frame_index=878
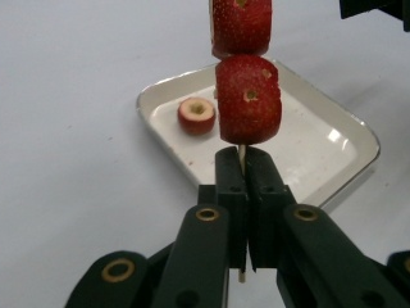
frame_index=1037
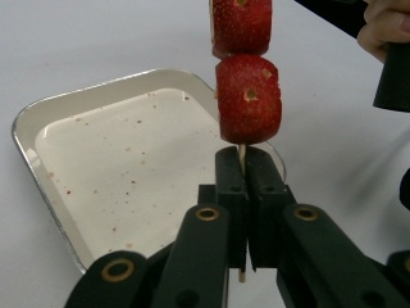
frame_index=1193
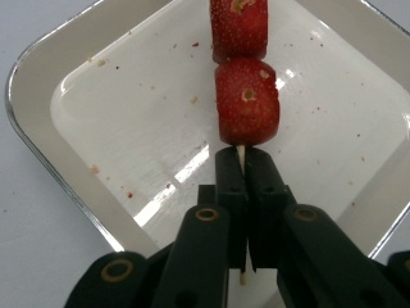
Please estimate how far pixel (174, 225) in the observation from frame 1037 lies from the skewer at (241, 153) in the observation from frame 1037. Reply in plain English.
Measured point to point, pixel (174, 225) in the observation from frame 1037 and the skewer at (241, 153) in the observation from frame 1037 are 10.3 centimeters apart.
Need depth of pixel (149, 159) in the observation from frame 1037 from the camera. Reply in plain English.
The z-distance from the camera to pixel (149, 159) in the observation from frame 1037 is 20.5 centimeters.
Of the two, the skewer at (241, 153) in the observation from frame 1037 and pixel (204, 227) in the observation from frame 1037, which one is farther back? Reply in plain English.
Out of the skewer at (241, 153) in the observation from frame 1037 and pixel (204, 227) in the observation from frame 1037, the one further from the camera is the skewer at (241, 153) in the observation from frame 1037.
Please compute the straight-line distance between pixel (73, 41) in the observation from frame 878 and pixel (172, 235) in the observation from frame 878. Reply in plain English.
distance from pixel (73, 41) in the observation from frame 878 to pixel (172, 235) in the observation from frame 878 is roughly 22.9 centimeters
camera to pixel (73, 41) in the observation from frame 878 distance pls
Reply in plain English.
Relative to the camera, pixel (73, 41) in the observation from frame 878 sits at a depth of 28.1 centimeters.
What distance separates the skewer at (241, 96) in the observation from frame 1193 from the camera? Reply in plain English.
Along the camera's viewing axis, the skewer at (241, 96) in the observation from frame 1193 is 8.6 centimeters out.
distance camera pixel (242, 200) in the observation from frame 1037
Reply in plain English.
The camera depth at pixel (242, 200) in the observation from frame 1037 is 7.5 centimeters.
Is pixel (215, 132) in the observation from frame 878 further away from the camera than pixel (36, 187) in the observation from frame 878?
yes
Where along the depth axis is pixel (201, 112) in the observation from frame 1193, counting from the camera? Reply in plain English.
The distance from the camera to pixel (201, 112) in the observation from frame 1193 is 12.6 centimeters.
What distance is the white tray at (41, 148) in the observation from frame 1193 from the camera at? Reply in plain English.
The distance between the camera and the white tray at (41, 148) in the observation from frame 1193 comes out to 10.5 centimeters.
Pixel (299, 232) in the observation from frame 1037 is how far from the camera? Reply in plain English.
Pixel (299, 232) in the observation from frame 1037 lies at roughly 5.9 centimeters from the camera.
